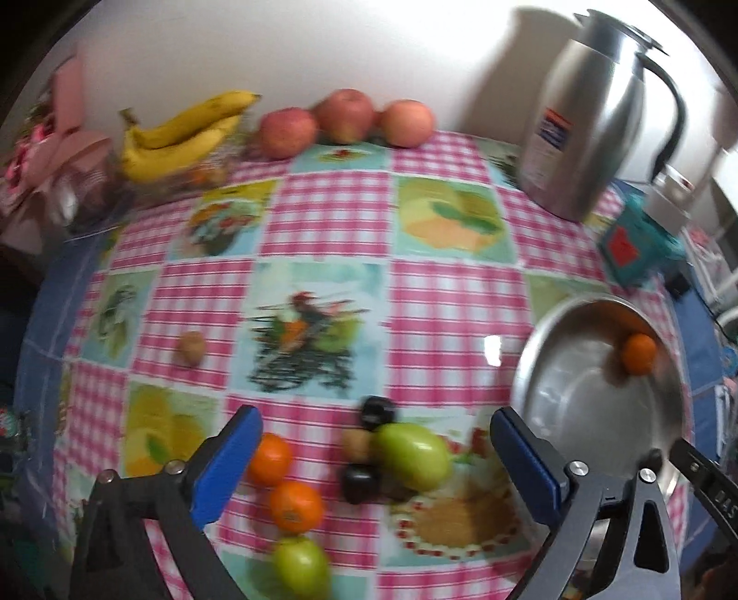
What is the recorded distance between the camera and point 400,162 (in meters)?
0.30

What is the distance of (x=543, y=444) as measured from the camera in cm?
7.7

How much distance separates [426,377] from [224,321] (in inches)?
6.78

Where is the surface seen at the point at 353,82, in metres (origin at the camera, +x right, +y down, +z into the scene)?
(-0.028, -0.328, 0.279)

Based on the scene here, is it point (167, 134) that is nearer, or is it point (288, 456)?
point (288, 456)

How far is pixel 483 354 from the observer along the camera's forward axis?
206 millimetres

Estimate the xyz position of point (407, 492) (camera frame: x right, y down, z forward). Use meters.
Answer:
(0.022, 0.113, 0.168)

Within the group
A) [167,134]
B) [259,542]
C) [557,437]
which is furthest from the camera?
[167,134]

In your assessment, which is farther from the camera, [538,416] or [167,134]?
[167,134]

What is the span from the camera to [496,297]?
0.23 metres

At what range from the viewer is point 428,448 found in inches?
5.78

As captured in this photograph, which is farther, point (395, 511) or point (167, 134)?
point (167, 134)

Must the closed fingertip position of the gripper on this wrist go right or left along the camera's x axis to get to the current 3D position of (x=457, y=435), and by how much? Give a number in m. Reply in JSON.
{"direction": "right", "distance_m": 0.059}

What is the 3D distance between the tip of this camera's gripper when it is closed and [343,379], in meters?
0.07

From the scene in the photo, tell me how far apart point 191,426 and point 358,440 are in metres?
0.14

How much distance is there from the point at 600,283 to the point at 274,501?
1.163ft

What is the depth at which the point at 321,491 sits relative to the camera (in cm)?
16.8

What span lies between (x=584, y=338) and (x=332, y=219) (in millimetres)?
262

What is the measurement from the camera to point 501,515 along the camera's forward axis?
15.7 cm

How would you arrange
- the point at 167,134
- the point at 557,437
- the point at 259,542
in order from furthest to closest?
the point at 167,134
the point at 557,437
the point at 259,542

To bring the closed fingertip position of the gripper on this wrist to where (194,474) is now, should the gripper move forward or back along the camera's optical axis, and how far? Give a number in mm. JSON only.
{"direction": "back", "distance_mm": 70}

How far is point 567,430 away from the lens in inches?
7.02

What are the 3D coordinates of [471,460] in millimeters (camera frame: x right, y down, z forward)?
(69, 95, 175)

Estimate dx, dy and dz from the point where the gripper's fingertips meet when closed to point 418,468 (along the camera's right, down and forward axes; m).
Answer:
(0.025, 0.045, 0.012)

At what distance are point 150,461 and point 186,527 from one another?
20.9 cm

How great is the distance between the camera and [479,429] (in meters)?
0.18

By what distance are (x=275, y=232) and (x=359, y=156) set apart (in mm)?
151
